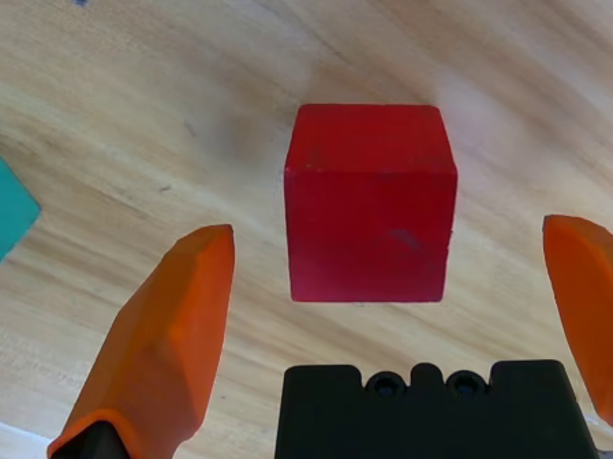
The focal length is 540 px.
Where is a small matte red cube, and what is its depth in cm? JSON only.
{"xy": [372, 175], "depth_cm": 12.2}
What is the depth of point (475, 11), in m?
0.14
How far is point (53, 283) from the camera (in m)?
0.19
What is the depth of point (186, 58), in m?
0.15
